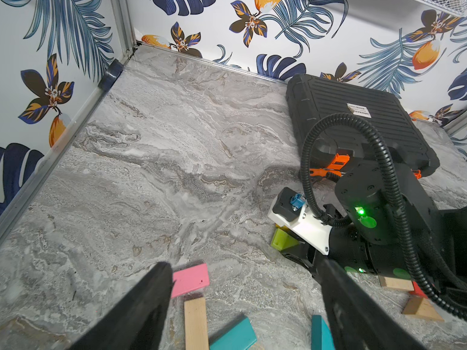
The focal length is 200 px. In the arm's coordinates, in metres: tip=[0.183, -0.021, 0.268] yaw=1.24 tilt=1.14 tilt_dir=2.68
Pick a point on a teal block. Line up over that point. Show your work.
Teal block: pixel (238, 339)
Going straight down, the gripper lands at: (201, 307)
Gap right in the picture ≈ 0.056 m
Gap up in the picture ≈ -0.033 m
Picture right, in the arm's axes = (cos(yaw), sin(yaw)) = (cos(1.24), sin(1.24)) = (0.325, 0.946)
Picture up, in the arm's axes = (-sin(yaw), cos(yaw)) = (-0.946, 0.325)
Move = gap right × picture right + gap up × picture up = 0.056 × (0.325, 0.946) + (-0.033) × (-0.946, 0.325) = (0.049, 0.042) m
Target = tip + move = (0.183, -0.021) + (0.049, 0.042) = (0.232, 0.021) m
Length of the move = √(0.049² + 0.042²) = 0.065 m
Lined up before moving (within 0.02 m)? 0.065 ≥ 0.02, so no
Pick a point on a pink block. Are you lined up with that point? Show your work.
Pink block: pixel (192, 278)
Going straight down, the gripper lands at: (201, 307)
Gap right in the picture ≈ -0.018 m
Gap up in the picture ≈ 0.033 m
Picture right, in the arm's axes = (cos(yaw), sin(yaw)) = (cos(1.24), sin(1.24)) = (0.325, 0.946)
Picture up, in the arm's axes = (-sin(yaw), cos(yaw)) = (-0.946, 0.325)
Move = gap right × picture right + gap up × picture up = -0.018 × (0.325, 0.946) + 0.033 × (-0.946, 0.325) = (-0.037, -0.006) m
Target = tip + move = (0.183, -0.021) + (-0.037, -0.006) = (0.146, -0.027) m
Length of the move = √((-0.037)² + (-0.006)²) = 0.037 m
Lined up (within 0.02 m)? 0.037 ≥ 0.02, so no
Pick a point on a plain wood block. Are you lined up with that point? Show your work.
Plain wood block: pixel (196, 318)
Going straight down, the gripper lands at: (201, 307)
Gap right in the picture ≈ -0.004 m
Gap up in the picture ≈ -0.012 m
Picture right, in the arm's axes = (cos(yaw), sin(yaw)) = (cos(1.24), sin(1.24)) = (0.325, 0.946)
Picture up, in the arm's axes = (-sin(yaw), cos(yaw)) = (-0.946, 0.325)
Move = gap right × picture right + gap up × picture up = -0.004 × (0.325, 0.946) + (-0.012) × (-0.946, 0.325) = (0.010, -0.008) m
Target = tip + move = (0.183, -0.021) + (0.010, -0.008) = (0.193, -0.029) m
Length of the move = √(0.010² + (-0.008)²) = 0.013 m
Lined up (within 0.02 m)? 0.013 < 0.02, so yes
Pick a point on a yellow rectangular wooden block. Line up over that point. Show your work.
Yellow rectangular wooden block: pixel (392, 285)
Going straight down, the gripper lands at: (201, 307)
Gap right in the picture ≈ 0.343 m
Gap up in the picture ≈ 0.035 m
Picture right, in the arm's axes = (cos(yaw), sin(yaw)) = (cos(1.24), sin(1.24)) = (0.325, 0.946)
Picture up, in the arm's axes = (-sin(yaw), cos(yaw)) = (-0.946, 0.325)
Move = gap right × picture right + gap up × picture up = 0.343 × (0.325, 0.946) + 0.035 × (-0.946, 0.325) = (0.078, 0.336) m
Target = tip + move = (0.183, -0.021) + (0.078, 0.336) = (0.261, 0.315) m
Length of the move = √(0.078² + 0.336²) = 0.345 m
Lined up before moving (within 0.02 m)? 0.345 ≥ 0.02, so no
